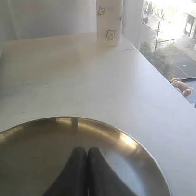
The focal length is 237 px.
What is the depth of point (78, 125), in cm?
34.4
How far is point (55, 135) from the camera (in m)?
0.336
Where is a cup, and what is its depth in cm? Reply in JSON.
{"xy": [109, 19], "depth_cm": 61.4}
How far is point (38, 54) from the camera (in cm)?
62.8
